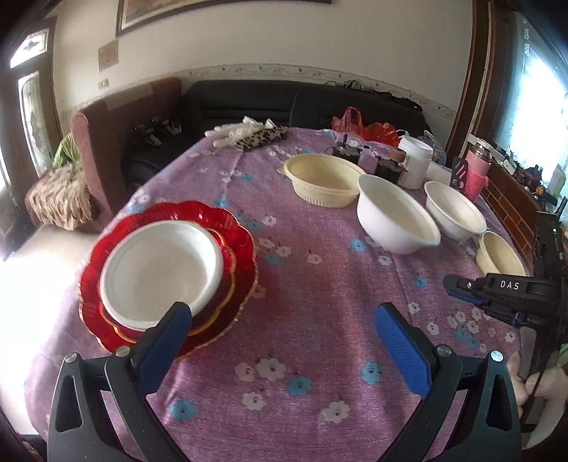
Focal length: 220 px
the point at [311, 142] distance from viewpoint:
555 mm
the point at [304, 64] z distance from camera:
1233 mm
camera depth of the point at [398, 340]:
82 mm
